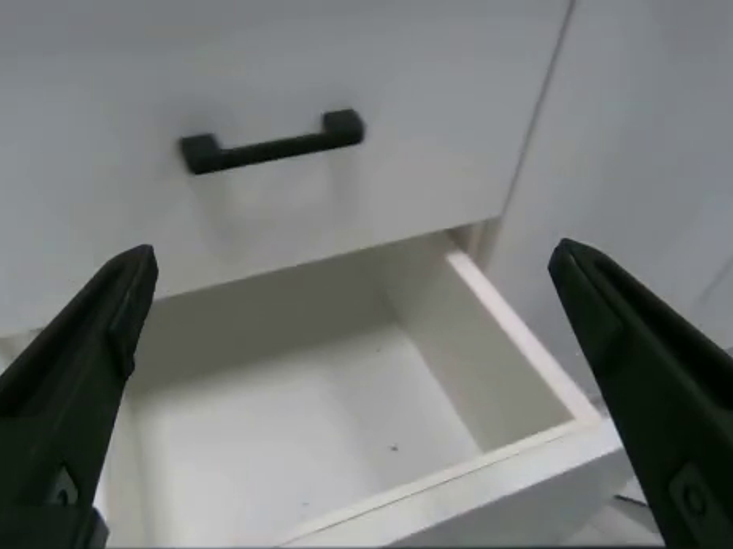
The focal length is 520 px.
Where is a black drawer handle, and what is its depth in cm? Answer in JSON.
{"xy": [207, 159], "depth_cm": 27.4}
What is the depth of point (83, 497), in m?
0.087
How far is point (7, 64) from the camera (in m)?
0.226
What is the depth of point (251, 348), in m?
0.528
